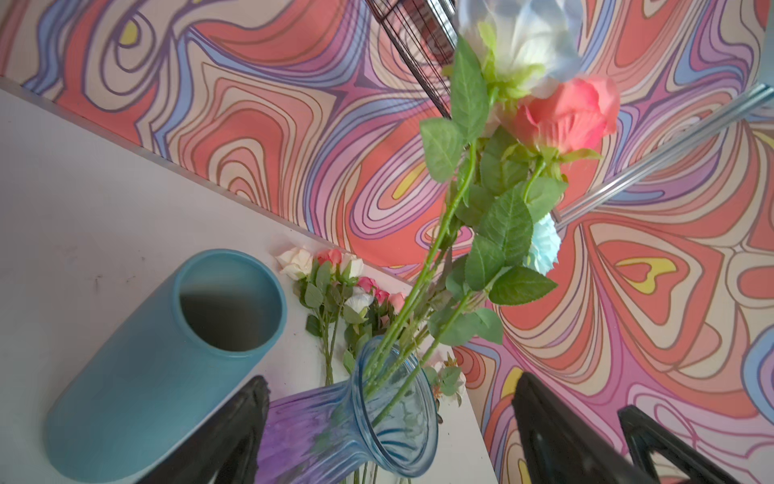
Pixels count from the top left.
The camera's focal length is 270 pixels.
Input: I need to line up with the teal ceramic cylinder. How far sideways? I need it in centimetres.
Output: Something like 17.6cm to the left.
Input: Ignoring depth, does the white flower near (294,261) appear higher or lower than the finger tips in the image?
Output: In the image, the white flower near (294,261) appears higher than the finger tips.
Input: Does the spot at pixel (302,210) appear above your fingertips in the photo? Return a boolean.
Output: True.
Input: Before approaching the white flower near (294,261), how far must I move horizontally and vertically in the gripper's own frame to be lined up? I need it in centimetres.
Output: The gripper should go 16.3cm to the left and 15.9cm down.
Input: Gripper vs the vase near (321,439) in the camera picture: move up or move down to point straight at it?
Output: In the picture, down.
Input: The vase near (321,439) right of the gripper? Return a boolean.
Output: false
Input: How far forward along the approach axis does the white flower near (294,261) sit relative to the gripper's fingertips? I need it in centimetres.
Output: 34.8cm or so.
